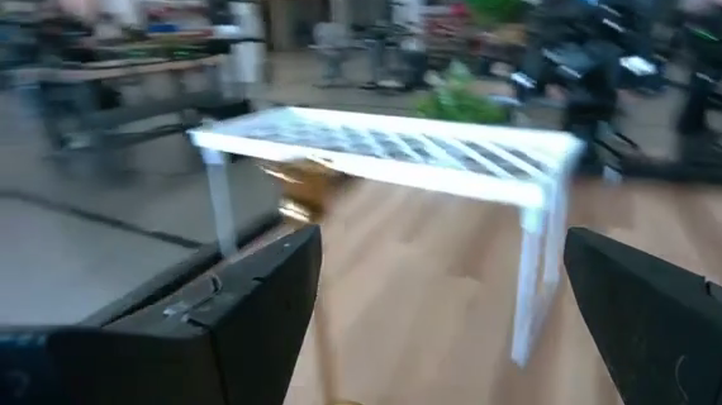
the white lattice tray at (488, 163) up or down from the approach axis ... Down.
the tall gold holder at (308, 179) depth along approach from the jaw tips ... 0.087 m.
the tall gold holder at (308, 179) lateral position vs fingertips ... Left 0.058 m.
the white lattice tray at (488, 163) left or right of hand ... Right.
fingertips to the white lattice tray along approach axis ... 0.237 m.
